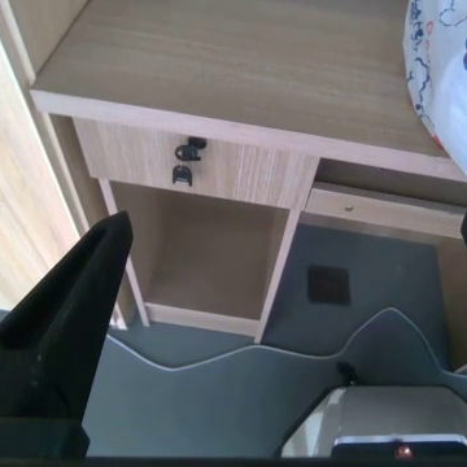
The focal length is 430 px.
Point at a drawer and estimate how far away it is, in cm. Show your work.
Pixel: (248, 174)
Edge pixels: (81, 147), (311, 184)
Apparent size = sqrt((311 - 81)^2 + (184 - 147)^2) = 233 px
Physical size ≈ 28.6 cm
Distance from the camera = focal length * physical size / apparent size = 430 * 28.6 / 233 = 52.8 cm
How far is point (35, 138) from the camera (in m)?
0.50
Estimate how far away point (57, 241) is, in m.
0.69
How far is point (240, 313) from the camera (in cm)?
95.4
